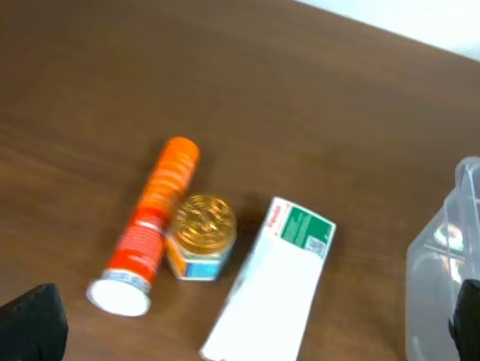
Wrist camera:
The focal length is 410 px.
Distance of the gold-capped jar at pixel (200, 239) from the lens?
approximately 0.244 m
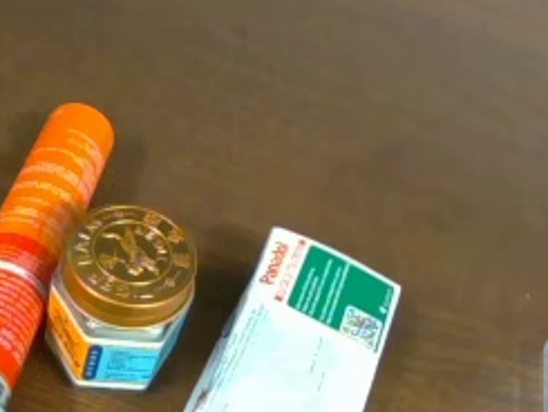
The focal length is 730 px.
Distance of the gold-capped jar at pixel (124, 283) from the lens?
approximately 0.204 m
